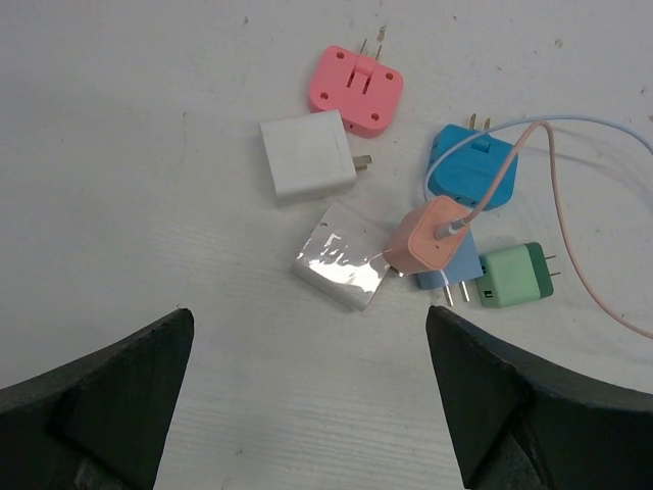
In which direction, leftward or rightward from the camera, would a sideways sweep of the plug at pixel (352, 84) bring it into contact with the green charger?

rightward

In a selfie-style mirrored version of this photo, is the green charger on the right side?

no

